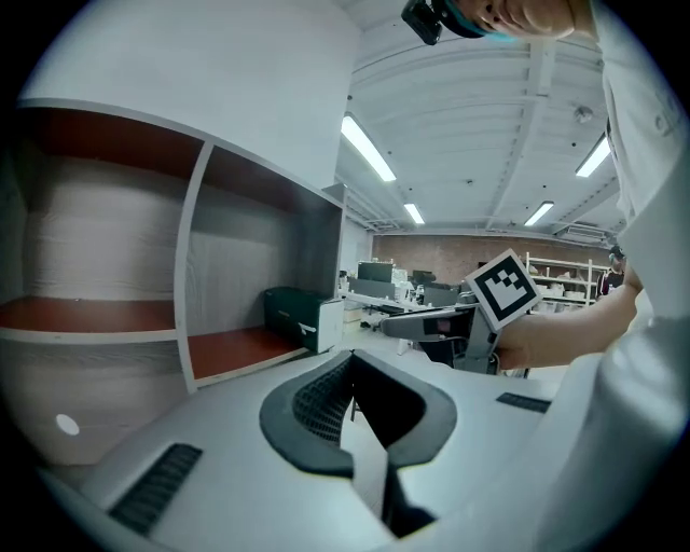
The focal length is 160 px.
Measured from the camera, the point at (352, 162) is 7.5 ft away.
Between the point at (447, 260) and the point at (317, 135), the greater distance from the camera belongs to the point at (447, 260).
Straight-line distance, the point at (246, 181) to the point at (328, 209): 0.6 ft.
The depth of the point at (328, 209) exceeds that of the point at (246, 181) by 0.4 ft.
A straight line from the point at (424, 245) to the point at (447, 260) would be 2.5 ft long.
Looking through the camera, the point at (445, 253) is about 13.1 ft away.
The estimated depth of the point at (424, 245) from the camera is 14.1 ft.
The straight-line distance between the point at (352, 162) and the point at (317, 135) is 7.7 ft.
